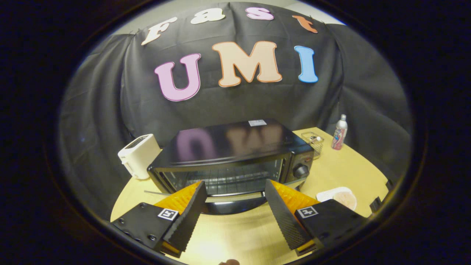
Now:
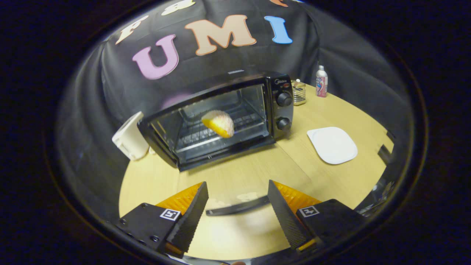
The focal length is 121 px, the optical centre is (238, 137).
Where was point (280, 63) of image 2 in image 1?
[302, 106]
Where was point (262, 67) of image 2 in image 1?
[283, 109]
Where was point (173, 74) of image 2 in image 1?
[192, 101]
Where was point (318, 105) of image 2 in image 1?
[332, 160]
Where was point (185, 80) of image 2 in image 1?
[203, 110]
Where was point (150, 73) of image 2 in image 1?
[169, 93]
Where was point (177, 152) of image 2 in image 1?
hidden
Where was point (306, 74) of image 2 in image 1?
[325, 118]
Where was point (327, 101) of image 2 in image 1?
[341, 154]
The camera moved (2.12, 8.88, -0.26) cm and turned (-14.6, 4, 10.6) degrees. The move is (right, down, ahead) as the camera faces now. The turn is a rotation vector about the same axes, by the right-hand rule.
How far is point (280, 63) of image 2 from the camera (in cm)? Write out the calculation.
Same point in image 1: (302, 106)
Lens distortion: too large to triangulate
Depth by eye ≈ 58.2 cm
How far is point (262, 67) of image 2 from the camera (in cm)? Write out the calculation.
Same point in image 1: (283, 109)
Lens distortion: too large to triangulate
Depth by eye ≈ 58.6 cm
